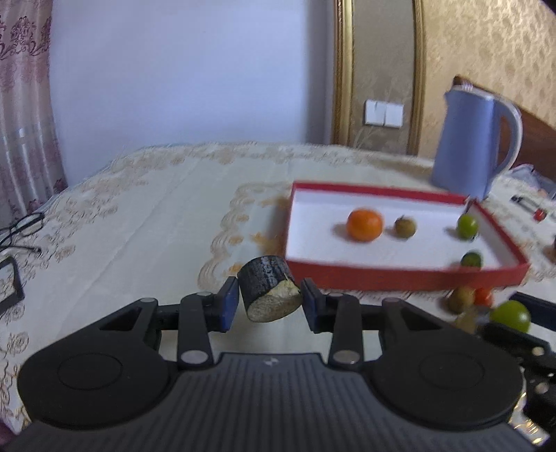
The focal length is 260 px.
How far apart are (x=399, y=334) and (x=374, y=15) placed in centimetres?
108.7

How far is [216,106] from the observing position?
0.91m

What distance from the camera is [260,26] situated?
77.7cm

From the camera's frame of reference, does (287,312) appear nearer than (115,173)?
Yes

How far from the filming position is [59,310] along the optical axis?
0.18m

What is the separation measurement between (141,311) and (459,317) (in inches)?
9.23

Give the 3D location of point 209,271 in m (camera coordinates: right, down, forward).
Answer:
(-0.063, 0.053, 0.256)

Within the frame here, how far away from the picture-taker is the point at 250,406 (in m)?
0.04

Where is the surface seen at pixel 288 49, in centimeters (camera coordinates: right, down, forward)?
(6.7, -64.7, 83.1)

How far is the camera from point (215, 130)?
958 millimetres

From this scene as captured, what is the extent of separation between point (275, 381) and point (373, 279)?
0.619ft

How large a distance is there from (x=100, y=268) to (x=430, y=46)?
4.353ft

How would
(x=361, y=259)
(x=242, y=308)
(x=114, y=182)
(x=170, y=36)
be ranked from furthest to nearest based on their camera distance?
(x=170, y=36) > (x=114, y=182) > (x=361, y=259) > (x=242, y=308)

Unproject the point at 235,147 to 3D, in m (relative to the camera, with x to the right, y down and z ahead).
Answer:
(-0.096, -0.198, 0.687)

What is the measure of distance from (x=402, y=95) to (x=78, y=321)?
114.1 centimetres

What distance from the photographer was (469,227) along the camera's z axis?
0.937 feet

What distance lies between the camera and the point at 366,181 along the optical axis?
48.2 centimetres

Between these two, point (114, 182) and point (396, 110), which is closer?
point (114, 182)

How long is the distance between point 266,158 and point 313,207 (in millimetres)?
265

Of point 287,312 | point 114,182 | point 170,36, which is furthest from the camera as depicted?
point 170,36

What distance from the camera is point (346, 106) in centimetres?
85.6

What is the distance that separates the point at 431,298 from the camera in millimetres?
214
